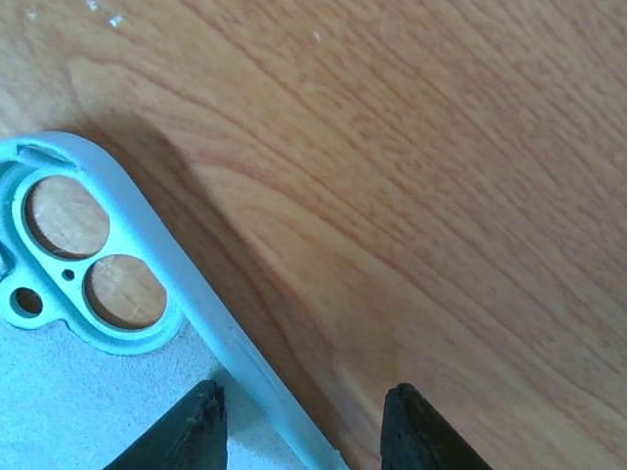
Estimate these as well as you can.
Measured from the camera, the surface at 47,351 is 91mm away.
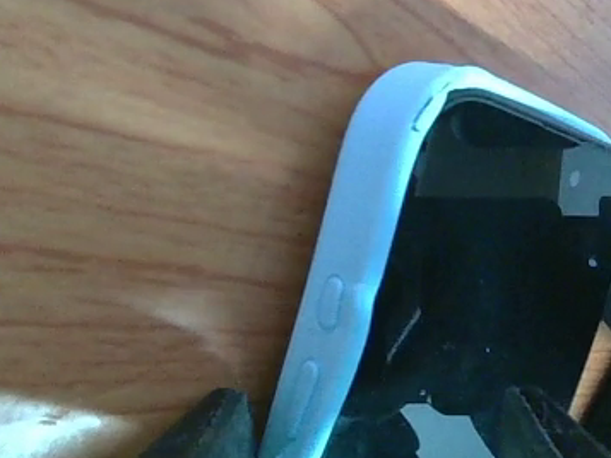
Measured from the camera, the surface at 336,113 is 97mm away.
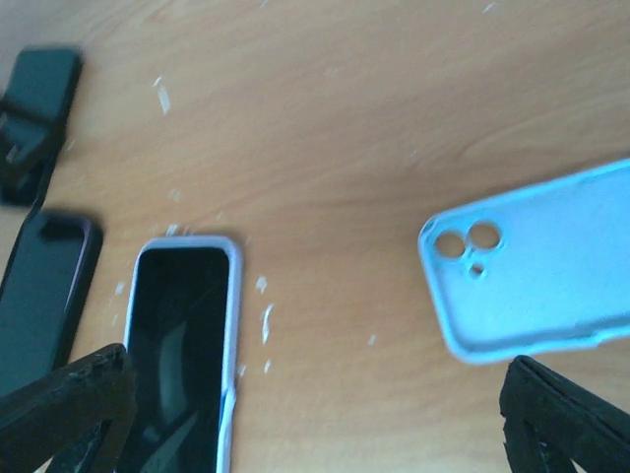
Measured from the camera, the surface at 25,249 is 289mm away.
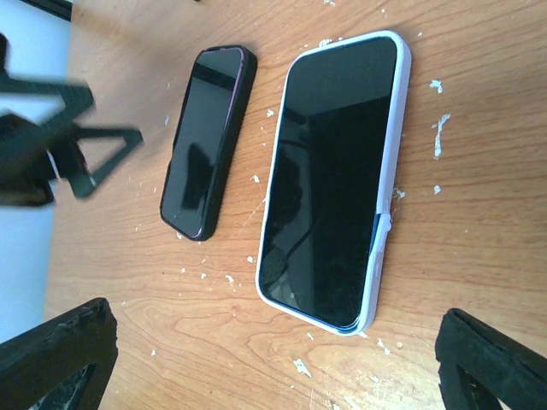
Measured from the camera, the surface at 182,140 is 286mm away.
